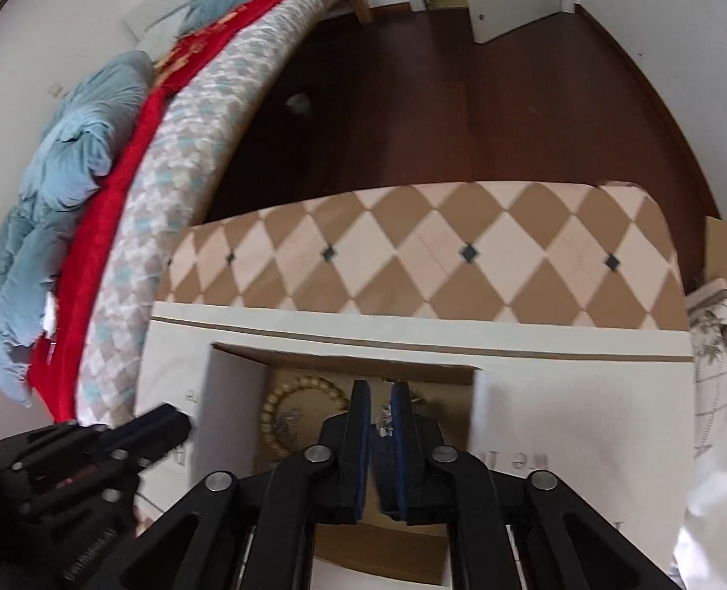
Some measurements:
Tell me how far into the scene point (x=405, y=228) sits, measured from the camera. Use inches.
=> Close to 10.5 inches.
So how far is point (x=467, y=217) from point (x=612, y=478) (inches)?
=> About 9.2 inches apart.
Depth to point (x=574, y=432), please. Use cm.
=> 17.0 centimetres from the camera.
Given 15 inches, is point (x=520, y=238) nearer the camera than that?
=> Yes
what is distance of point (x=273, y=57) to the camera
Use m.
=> About 0.624 metres from the camera.
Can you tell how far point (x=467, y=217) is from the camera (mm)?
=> Looks like 251 millimetres.
